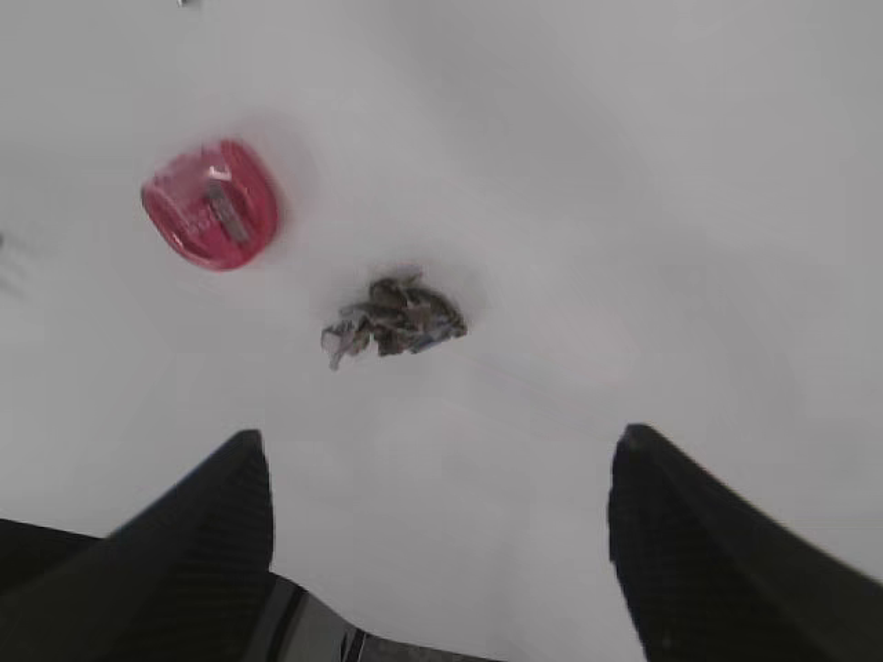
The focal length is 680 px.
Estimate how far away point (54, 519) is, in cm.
28.0
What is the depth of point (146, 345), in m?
0.253
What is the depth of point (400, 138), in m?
0.227
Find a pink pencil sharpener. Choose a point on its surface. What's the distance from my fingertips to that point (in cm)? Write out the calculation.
Where the fingertips would meet: pixel (438, 447), depth ≈ 12.1 cm
Pink pencil sharpener: pixel (210, 203), depth ≈ 21.9 cm
Ahead = object depth − fingertip depth = 21.9 − 12.1 = 9.8 cm
Right of the fingertips ≈ -7.4 cm
Down from the fingertips ≈ -5.8 cm
Straight-line distance = √(ahead² + right² + down²) = √(9.8² + (-7.4)² + (-5.8)²) = 13.6 cm
